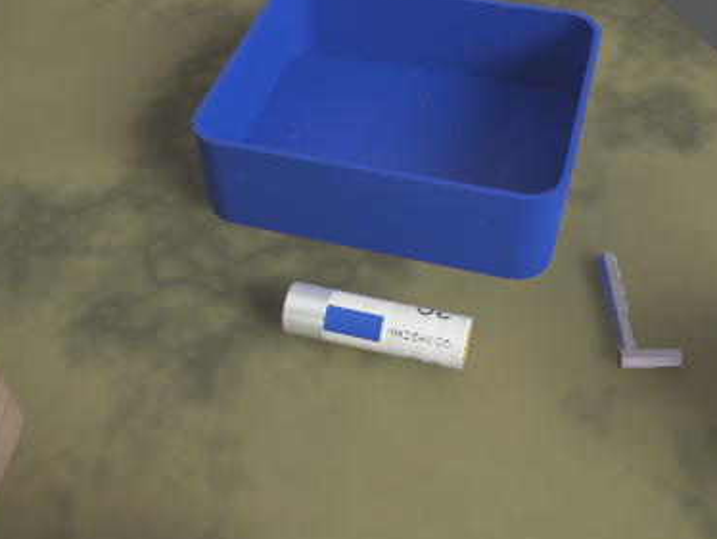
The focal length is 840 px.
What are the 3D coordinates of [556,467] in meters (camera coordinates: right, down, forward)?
(0.049, 0.049, 0.208)

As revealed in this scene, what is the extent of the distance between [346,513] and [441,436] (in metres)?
0.03

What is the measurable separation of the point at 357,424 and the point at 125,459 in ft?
0.20

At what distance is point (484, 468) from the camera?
0.21 meters

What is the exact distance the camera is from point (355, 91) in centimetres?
30.6

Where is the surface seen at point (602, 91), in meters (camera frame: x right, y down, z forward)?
(0.087, -0.063, 0.307)

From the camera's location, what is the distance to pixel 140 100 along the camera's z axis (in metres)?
0.31

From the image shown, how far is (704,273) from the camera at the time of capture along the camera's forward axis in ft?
0.82

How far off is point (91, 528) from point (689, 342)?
6.49 inches

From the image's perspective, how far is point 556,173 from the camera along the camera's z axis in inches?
10.82

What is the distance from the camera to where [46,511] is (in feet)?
0.66

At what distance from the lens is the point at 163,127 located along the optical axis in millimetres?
300

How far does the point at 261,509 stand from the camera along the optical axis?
7.95 inches
